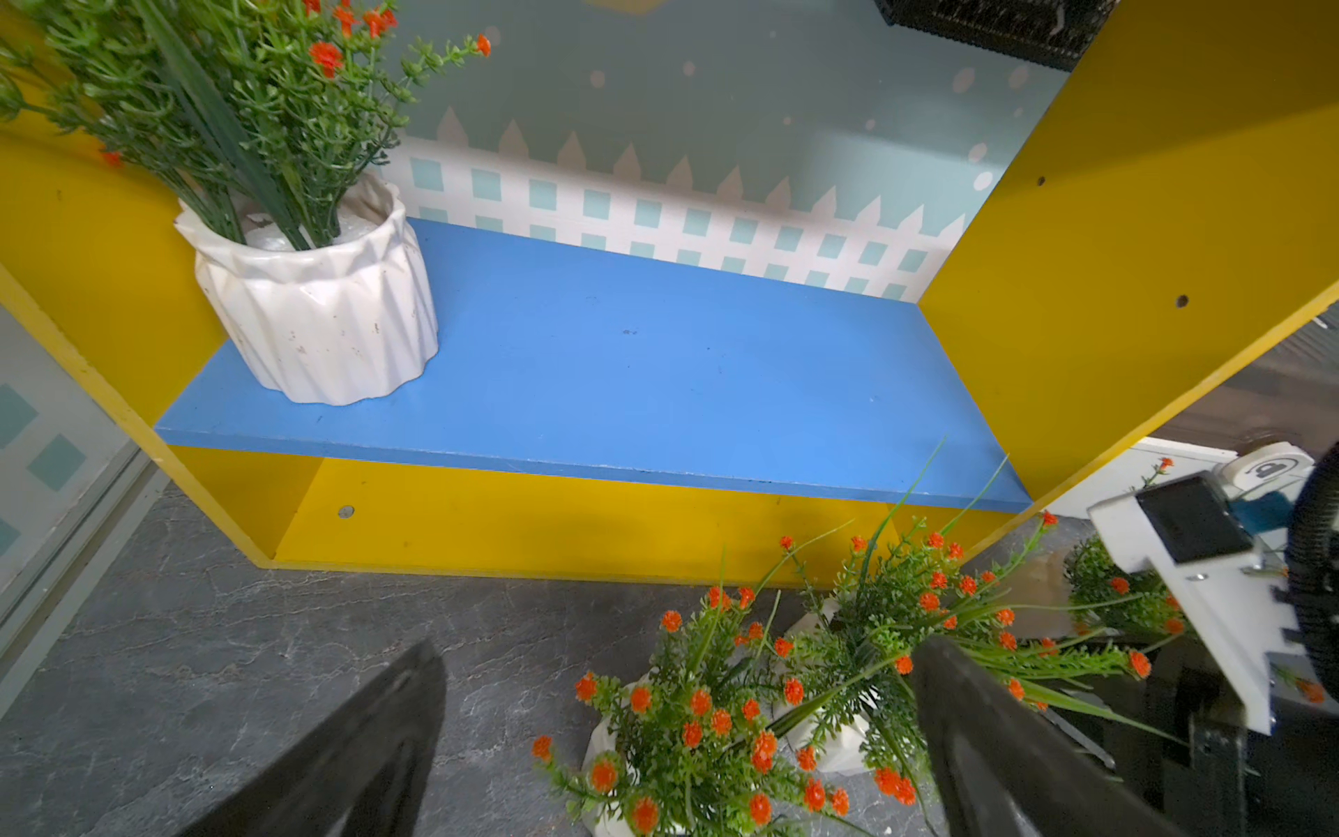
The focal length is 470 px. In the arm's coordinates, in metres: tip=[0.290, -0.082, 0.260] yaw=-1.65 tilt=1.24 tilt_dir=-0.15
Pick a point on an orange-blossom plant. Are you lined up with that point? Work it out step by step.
Orange-blossom plant: at (694, 771)
Where the gripper would land if it went straight down: (617, 758)
Error right in the image ~ 0.028 m
Error up in the image ~ -0.003 m
Image right, in the arm's axes = (cos(yaw), sin(yaw)) = (cos(-1.65), sin(-1.65)) = (-0.079, -0.997)
Image up, in the arm's axes = (-sin(yaw), cos(yaw)) = (0.997, -0.079)
Move = error right * image right + error up * image up = 0.028 * (-0.079, -0.997) + (-0.003) * (0.997, -0.079) = (-0.005, -0.028) m
New position = tip + move = (0.290, -0.082) + (-0.005, -0.028) = (0.285, -0.110) m
Distance to move = sqrt((-0.005)**2 + (-0.028)**2) = 0.028 m
Lined up (within 0.02 m)? 0.028 >= 0.02, so no
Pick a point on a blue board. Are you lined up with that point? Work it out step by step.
Blue board: at (611, 367)
Where the gripper would land if it went straight down: (617, 758)
Error right in the image ~ -0.019 m
Error up in the image ~ 0.194 m
Image right, in the arm's axes = (cos(yaw), sin(yaw)) = (cos(-1.65), sin(-1.65)) = (-0.079, -0.997)
Image up, in the arm's axes = (-sin(yaw), cos(yaw)) = (0.997, -0.079)
Move = error right * image right + error up * image up = -0.019 * (-0.079, -0.997) + 0.194 * (0.997, -0.079) = (0.195, 0.004) m
New position = tip + move = (0.290, -0.082) + (0.195, 0.004) = (0.485, -0.078) m
Distance to move = sqrt(0.195**2 + 0.004**2) = 0.195 m
Lined up (within 0.02 m)? 0.195 >= 0.02, so no
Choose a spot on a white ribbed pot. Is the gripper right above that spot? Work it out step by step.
White ribbed pot: at (328, 315)
Where the gripper would land if it went straight down: (617, 758)
Error right in the image ~ -0.146 m
Error up in the image ~ 0.140 m
Image right, in the arm's axes = (cos(yaw), sin(yaw)) = (cos(-1.65), sin(-1.65)) = (-0.079, -0.997)
Image up, in the arm's axes = (-sin(yaw), cos(yaw)) = (0.997, -0.079)
Move = error right * image right + error up * image up = -0.146 * (-0.079, -0.997) + 0.140 * (0.997, -0.079) = (0.151, 0.135) m
New position = tip + move = (0.290, -0.082) + (0.151, 0.135) = (0.441, 0.053) m
Distance to move = sqrt(0.151**2 + 0.135**2) = 0.203 m
Lined up (within 0.02 m)? 0.203 >= 0.02, so no
